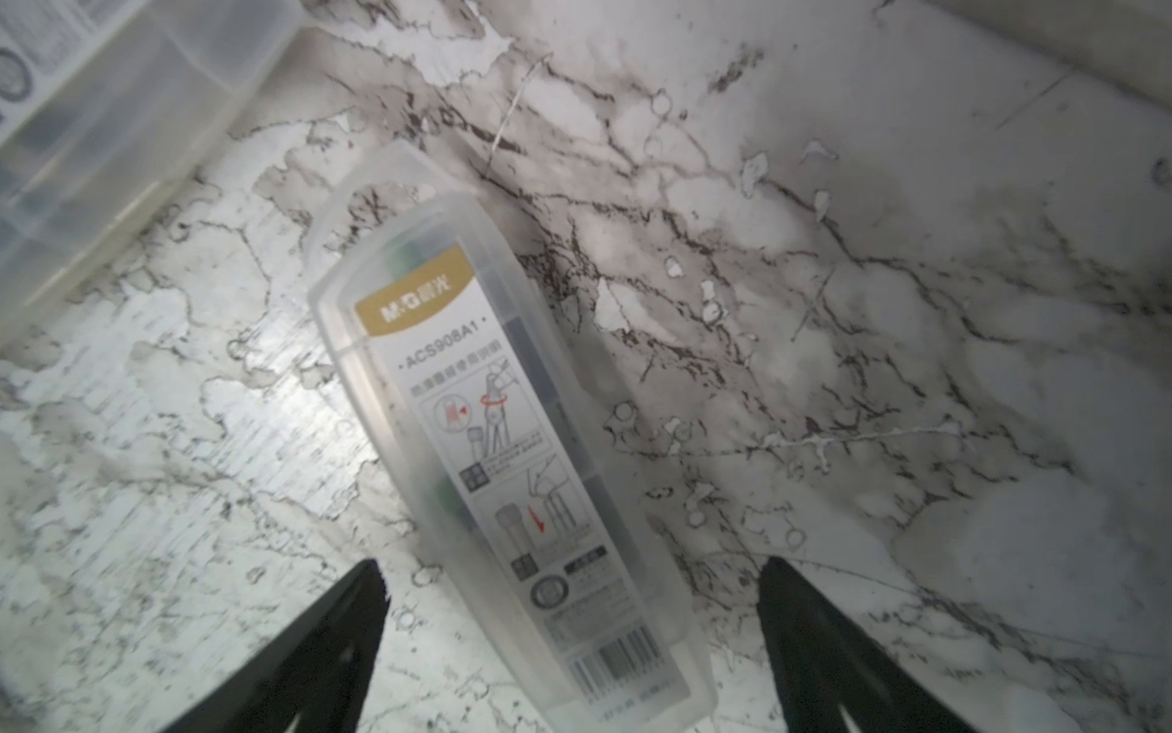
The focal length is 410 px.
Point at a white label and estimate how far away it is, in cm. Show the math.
Pixel: (449, 360)
Endpoints: (488, 540), (583, 485)
Apparent span = √((583 − 488)² + (540 − 485)²) = 110 px
Real span ≈ 2.4 cm
Depth = focal length × real span ÷ apparent span = 410 × 2.4 ÷ 110 = 8.9 cm
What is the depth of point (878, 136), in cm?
9.9
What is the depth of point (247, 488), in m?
0.104
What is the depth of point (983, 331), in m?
0.108
